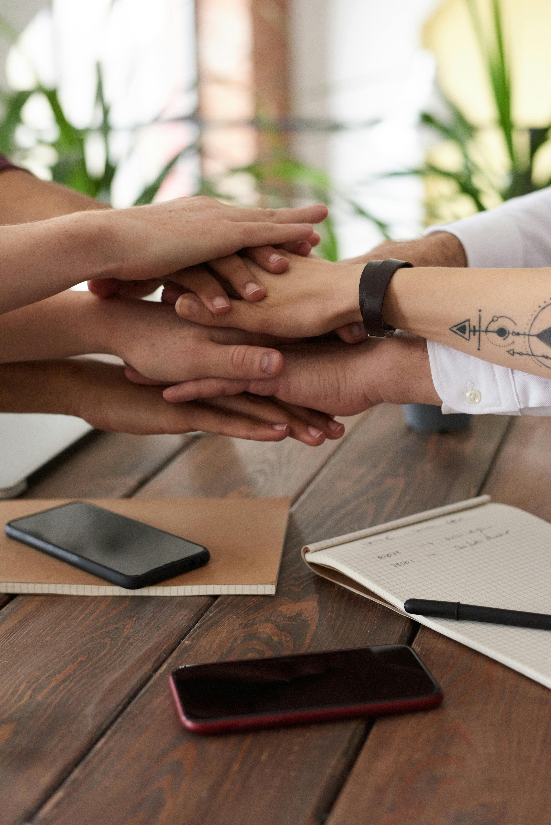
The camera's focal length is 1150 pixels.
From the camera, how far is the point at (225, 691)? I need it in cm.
About 61.8 centimetres

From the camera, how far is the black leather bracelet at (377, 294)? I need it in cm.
About 78.8 centimetres

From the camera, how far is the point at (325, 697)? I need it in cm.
About 61.3 centimetres

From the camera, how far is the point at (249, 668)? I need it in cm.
About 63.2 centimetres

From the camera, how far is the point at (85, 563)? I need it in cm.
About 72.8 centimetres

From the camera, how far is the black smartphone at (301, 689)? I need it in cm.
About 61.8 centimetres

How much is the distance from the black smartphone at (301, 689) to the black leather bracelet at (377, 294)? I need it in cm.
About 29.0 centimetres

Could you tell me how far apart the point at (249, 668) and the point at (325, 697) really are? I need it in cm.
About 4.6 centimetres

